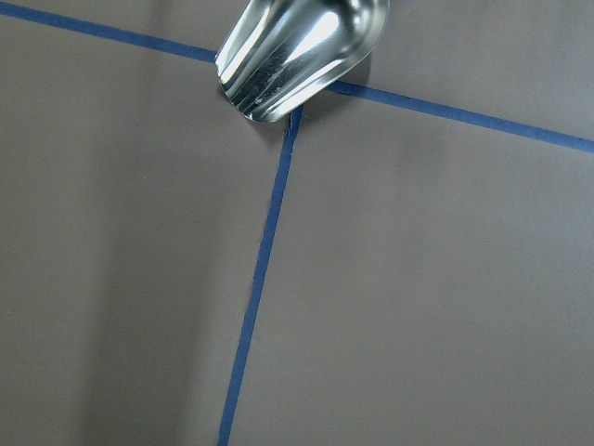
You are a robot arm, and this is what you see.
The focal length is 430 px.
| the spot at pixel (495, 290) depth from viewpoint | 0.376 m |
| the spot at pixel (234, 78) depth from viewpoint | 0.347 m |
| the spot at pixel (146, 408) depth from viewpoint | 0.370 m |
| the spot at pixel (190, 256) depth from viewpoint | 0.366 m |
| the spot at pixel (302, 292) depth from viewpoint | 0.371 m |
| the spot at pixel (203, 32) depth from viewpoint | 0.358 m |
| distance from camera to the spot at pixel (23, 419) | 0.367 m |
